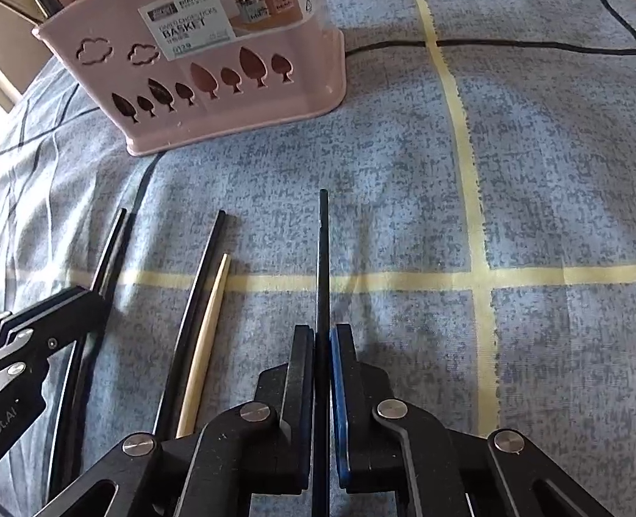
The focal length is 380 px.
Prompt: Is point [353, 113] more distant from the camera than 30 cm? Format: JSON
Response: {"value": false}

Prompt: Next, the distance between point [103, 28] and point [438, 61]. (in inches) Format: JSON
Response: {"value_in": 7.1}

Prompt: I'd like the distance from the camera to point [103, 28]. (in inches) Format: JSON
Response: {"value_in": 5.3}

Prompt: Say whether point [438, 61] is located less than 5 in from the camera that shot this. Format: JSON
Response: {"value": false}

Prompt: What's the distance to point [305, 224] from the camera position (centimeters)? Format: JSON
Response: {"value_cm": 15.6}

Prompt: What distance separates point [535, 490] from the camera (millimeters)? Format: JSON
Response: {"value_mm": 54}

